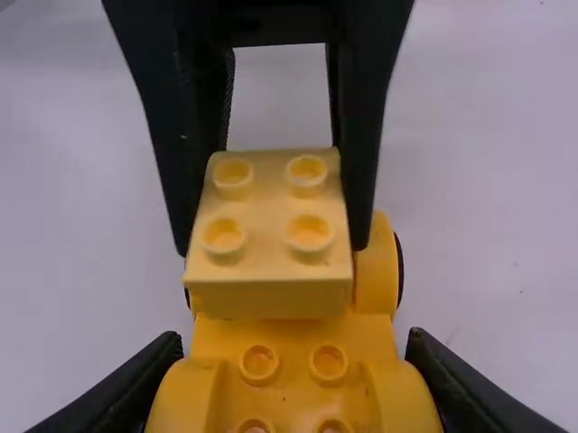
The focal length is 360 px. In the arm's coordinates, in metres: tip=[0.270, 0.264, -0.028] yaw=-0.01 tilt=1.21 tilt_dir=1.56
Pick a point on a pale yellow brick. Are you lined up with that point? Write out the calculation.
Pale yellow brick: at (272, 244)
Spot straight below the gripper: (292, 350)
Error right in the picture ≈ -0.004 m
Error up in the picture ≈ 0.007 m
Picture right, in the arm's axes = (cos(yaw), sin(yaw)) = (cos(-0.01), sin(-0.01)) = (1.000, -0.010)
Picture up, in the arm's axes = (-sin(yaw), cos(yaw)) = (0.010, 1.000)
Move = error right × picture right + error up × picture up = -0.004 × (1.000, -0.010) + 0.007 × (0.010, 1.000) = (-0.004, 0.007) m
Goal = tip + move = (0.270, 0.264) + (-0.004, 0.007) = (0.266, 0.271) m
Distance to move = √((-0.004)² + 0.007²) = 0.008 m
Lined up (within 0.02 m)? 0.008 < 0.02, so yes
